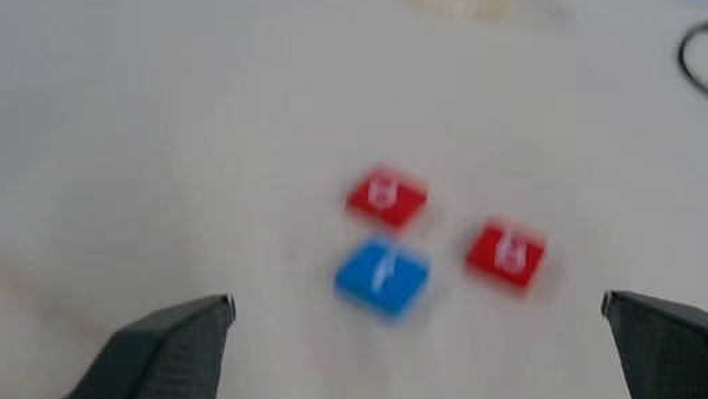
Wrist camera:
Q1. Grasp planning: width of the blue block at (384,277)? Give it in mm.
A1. roughly 36 millimetres

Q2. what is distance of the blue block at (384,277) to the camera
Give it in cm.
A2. roughly 24.0 centimetres

